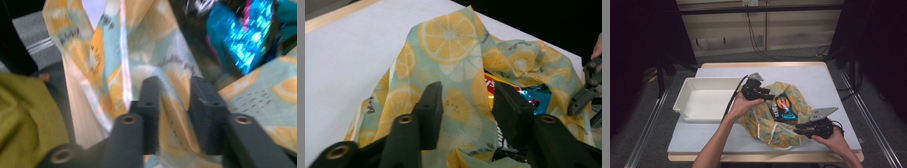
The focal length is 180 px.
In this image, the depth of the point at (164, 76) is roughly 10.8 cm.
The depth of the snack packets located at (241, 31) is 13.9 cm.
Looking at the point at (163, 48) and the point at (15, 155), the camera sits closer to the point at (163, 48).
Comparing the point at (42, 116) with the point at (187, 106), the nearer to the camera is the point at (187, 106).
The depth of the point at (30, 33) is 151.0 cm.
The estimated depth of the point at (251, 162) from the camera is 4.9 cm.
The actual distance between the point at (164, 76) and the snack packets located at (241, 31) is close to 8.1 cm.
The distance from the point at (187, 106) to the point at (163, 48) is 5.8 cm.
